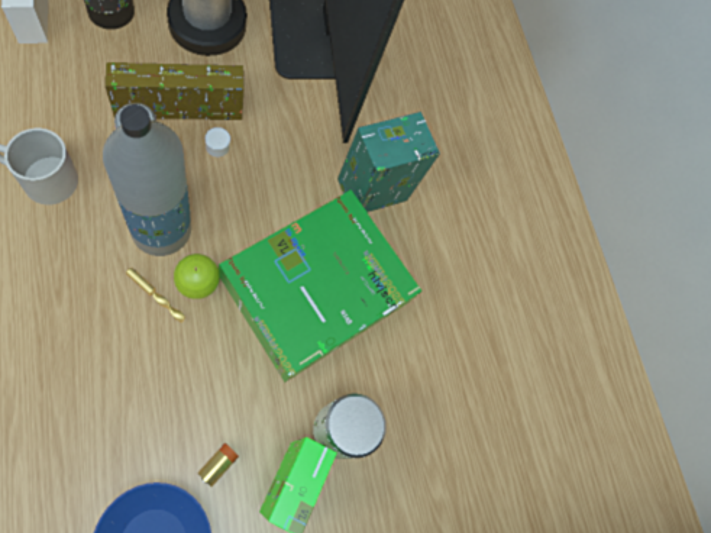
[INFO] camera-to-point (x=462, y=183) distance: 102.0 centimetres.
[INFO] camera range to point (x=346, y=406): 76.8 centimetres.
[INFO] viewer distance to the can @ (x=351, y=426): 76.2 centimetres.
[INFO] distance the can @ (x=351, y=426) to the box @ (x=177, y=90): 52.0 centimetres.
[INFO] point-to-point distance point (x=222, y=452)–point (x=252, y=60): 61.2 centimetres.
[INFO] the box @ (x=177, y=90) depth estimate: 87.8 centimetres.
[INFO] point (x=222, y=452) range from camera: 80.4 centimetres.
